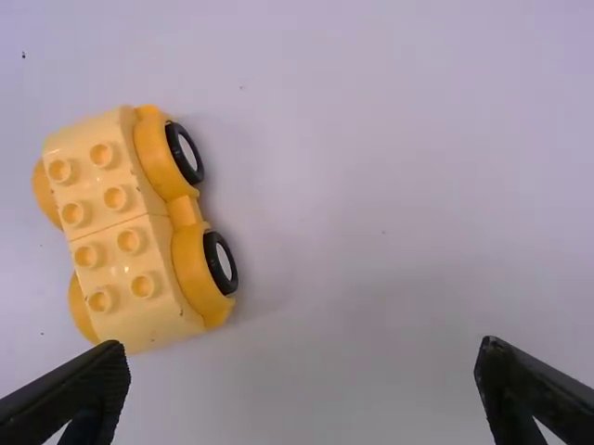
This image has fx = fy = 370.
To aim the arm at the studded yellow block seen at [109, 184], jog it 2.6 inches left and 1.2 inches up.
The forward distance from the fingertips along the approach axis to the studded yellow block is 2.0 inches.
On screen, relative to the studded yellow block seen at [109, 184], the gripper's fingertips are lower.
